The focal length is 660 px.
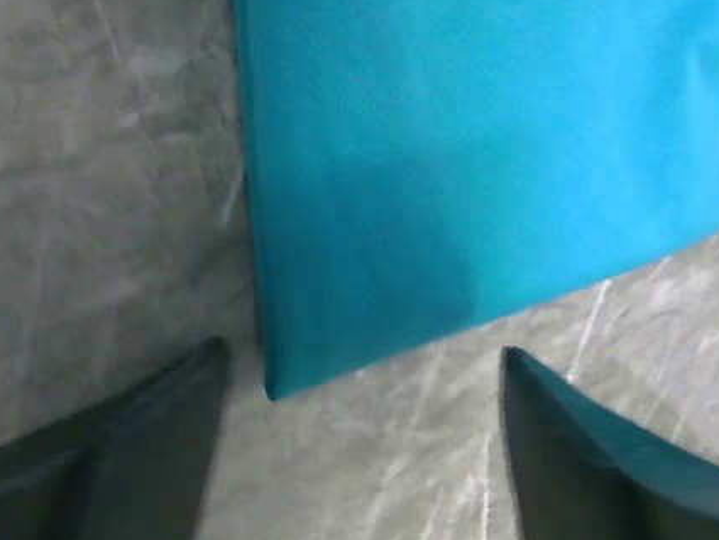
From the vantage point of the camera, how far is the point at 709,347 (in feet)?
1.07

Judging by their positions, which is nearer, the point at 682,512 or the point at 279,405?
the point at 682,512

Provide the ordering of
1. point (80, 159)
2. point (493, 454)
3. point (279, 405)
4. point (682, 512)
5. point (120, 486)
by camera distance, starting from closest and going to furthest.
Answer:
point (682, 512), point (120, 486), point (80, 159), point (279, 405), point (493, 454)

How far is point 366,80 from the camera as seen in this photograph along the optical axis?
13.9 cm

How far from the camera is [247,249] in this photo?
149mm

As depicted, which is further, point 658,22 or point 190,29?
point 658,22

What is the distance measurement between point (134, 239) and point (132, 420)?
45mm

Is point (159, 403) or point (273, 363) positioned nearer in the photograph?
point (159, 403)

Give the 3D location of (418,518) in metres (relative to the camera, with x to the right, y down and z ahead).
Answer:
(0.020, 0.086, 0.226)

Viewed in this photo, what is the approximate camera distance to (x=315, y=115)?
137 mm

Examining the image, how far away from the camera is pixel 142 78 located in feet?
0.40

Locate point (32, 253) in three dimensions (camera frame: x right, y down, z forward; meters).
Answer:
(-0.059, -0.003, 0.122)

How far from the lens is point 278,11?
126mm

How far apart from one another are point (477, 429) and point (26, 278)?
0.16 meters

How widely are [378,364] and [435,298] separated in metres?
0.03

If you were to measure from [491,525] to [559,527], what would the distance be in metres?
0.18

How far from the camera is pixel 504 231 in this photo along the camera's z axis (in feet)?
0.57

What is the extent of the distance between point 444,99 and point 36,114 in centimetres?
8.3

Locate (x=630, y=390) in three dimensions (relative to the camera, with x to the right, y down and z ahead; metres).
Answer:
(0.121, 0.054, 0.289)

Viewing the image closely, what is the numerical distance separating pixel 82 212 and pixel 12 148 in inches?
0.64

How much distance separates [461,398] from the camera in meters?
0.22

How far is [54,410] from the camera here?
0.444 ft

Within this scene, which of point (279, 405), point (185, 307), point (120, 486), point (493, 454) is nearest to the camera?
point (120, 486)
